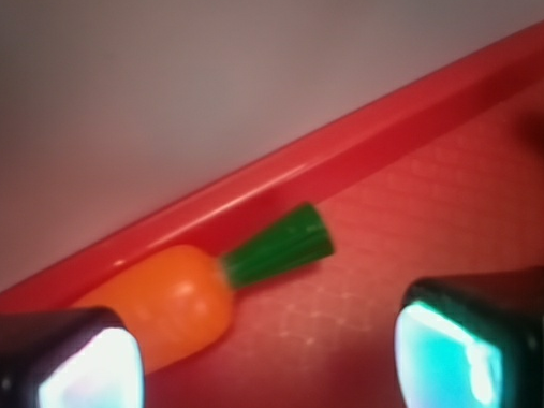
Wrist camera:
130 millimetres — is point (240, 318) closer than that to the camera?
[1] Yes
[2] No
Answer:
1
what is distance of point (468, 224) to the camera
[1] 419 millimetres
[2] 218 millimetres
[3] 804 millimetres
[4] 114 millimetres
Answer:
4
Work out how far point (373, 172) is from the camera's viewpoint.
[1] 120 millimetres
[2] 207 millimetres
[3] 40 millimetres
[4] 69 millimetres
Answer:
1
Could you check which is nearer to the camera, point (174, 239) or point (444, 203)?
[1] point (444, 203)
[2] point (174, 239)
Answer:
2
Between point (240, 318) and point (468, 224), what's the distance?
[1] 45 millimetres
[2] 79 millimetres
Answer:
2
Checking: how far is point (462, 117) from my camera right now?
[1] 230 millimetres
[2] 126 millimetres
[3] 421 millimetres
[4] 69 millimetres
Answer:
2
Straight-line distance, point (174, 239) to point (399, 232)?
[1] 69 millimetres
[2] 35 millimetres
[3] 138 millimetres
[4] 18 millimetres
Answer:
1
